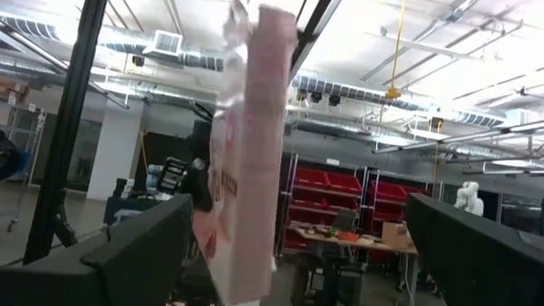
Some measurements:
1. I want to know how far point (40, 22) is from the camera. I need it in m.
about 3.350 metres
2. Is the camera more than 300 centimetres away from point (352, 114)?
yes
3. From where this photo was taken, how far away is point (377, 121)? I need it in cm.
about 507.6 centimetres
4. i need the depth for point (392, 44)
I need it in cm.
about 341.7 centimetres
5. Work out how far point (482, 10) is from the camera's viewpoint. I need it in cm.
about 283.4 centimetres
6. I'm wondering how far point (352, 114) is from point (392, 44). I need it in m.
about 1.740 metres
